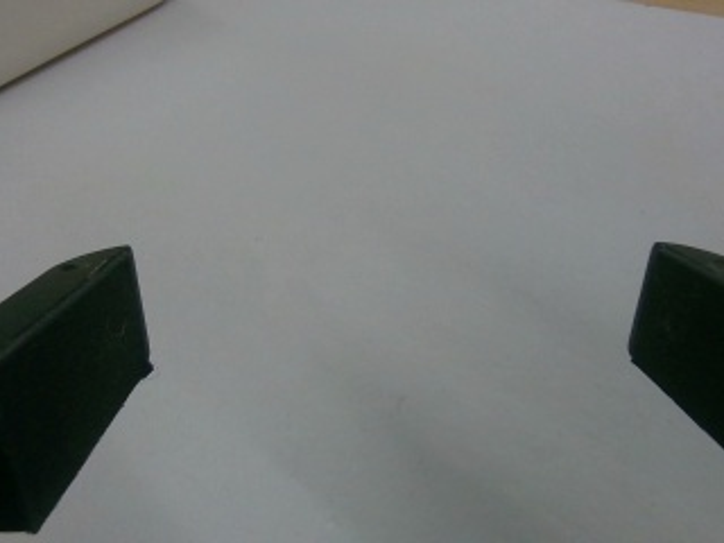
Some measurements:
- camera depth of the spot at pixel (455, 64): 12.2 in
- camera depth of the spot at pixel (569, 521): 5.6 in
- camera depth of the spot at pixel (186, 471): 6.3 in
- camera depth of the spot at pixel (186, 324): 7.8 in
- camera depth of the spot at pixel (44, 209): 10.0 in
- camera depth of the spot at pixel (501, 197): 9.0 in
